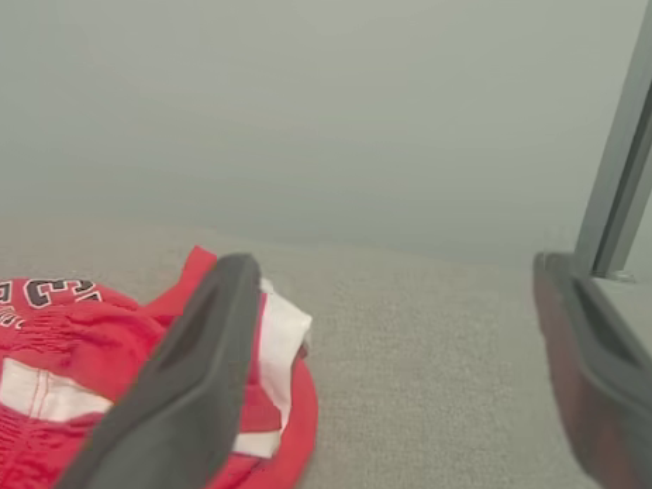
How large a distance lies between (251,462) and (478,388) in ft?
0.425

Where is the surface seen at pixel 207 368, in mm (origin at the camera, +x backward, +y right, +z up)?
(-81, -13, -14)

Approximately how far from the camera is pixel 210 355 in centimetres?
8.3

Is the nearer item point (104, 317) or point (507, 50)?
point (104, 317)

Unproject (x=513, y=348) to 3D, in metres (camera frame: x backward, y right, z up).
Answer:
(-0.374, 0.104, -0.058)

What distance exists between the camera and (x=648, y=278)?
0.784m

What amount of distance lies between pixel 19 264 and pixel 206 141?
34.3 cm

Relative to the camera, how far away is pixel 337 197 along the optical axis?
29.98 inches

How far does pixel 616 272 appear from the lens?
78.1 centimetres

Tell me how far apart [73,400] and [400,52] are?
519 mm

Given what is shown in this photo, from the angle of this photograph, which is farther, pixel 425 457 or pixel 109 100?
pixel 109 100

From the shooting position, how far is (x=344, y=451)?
11.48 inches

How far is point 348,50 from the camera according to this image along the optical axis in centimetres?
69.1

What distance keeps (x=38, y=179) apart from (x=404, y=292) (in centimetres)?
50.8

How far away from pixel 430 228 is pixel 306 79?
21.3cm

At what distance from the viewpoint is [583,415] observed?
79mm

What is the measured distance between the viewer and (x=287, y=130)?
73.2 cm

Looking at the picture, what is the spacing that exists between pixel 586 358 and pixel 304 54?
2.140 feet

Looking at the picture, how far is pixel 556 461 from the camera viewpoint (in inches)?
11.57

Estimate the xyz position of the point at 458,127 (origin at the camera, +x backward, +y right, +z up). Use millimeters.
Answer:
(-717, 141, 123)
